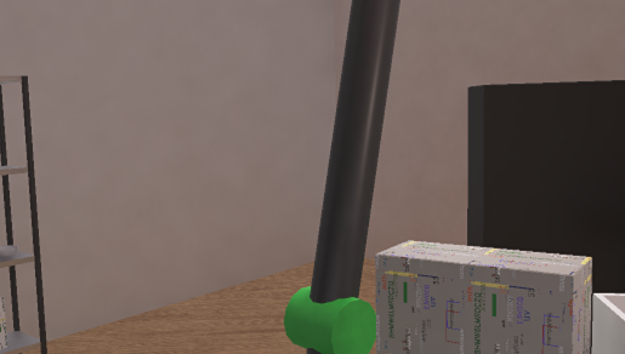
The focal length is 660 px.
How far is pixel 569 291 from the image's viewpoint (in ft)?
1.52

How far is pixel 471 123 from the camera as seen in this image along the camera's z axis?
218.1 cm

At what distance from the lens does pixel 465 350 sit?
1.655ft

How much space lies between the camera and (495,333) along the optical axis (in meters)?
0.49

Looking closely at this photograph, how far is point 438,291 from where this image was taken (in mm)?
511

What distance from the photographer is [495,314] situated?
19.29 inches

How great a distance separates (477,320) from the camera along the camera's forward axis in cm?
49.7

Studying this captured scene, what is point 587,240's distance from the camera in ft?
7.13

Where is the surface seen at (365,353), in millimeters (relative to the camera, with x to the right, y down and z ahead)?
(53, 180, 678)

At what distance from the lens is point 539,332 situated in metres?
0.47
